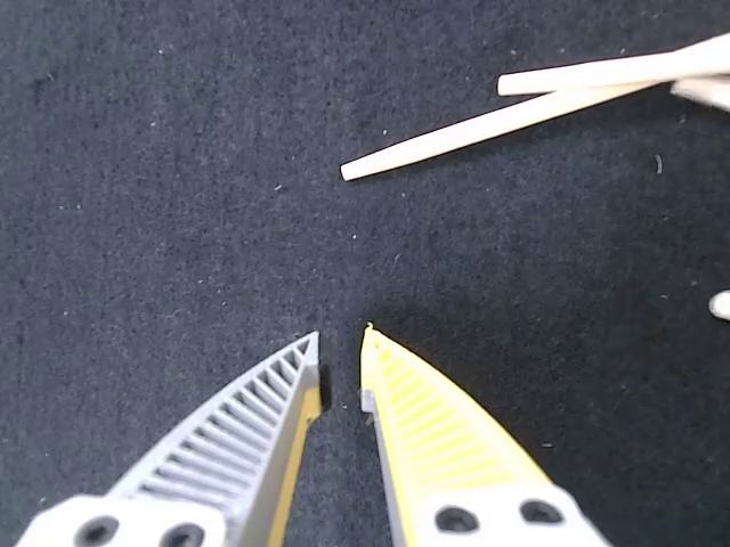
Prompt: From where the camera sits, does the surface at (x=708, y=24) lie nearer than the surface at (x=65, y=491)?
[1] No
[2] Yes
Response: 2

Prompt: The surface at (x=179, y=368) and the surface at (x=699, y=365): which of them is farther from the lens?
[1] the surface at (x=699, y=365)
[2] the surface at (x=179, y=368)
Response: 2

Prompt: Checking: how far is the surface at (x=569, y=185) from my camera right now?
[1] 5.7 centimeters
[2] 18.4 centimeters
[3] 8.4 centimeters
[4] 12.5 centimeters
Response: 4

